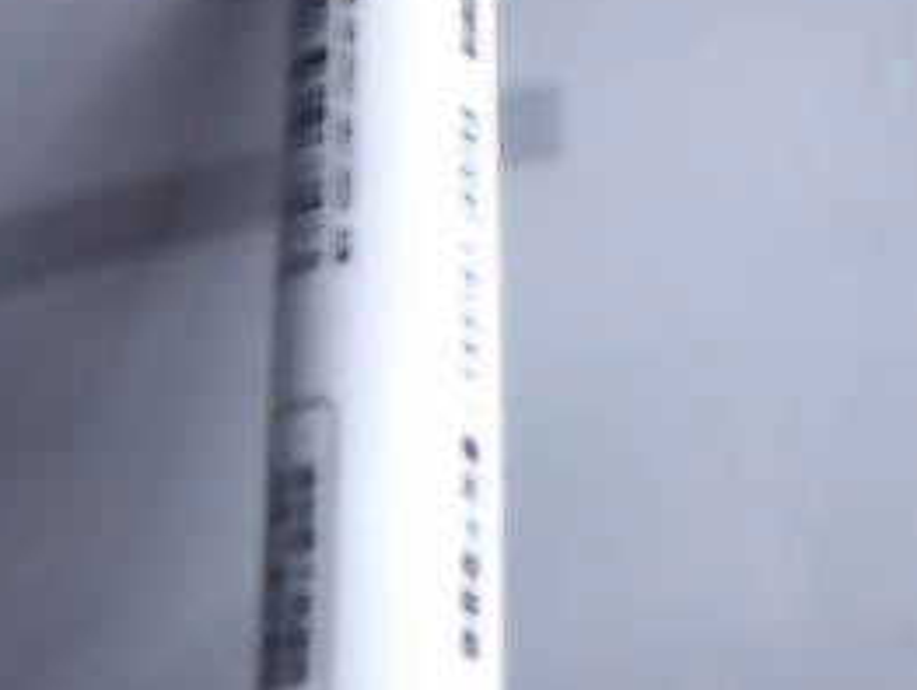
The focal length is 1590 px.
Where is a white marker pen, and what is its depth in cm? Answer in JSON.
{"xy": [379, 408], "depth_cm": 9.8}
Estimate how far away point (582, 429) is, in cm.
16.9
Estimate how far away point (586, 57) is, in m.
0.148
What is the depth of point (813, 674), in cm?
18.8
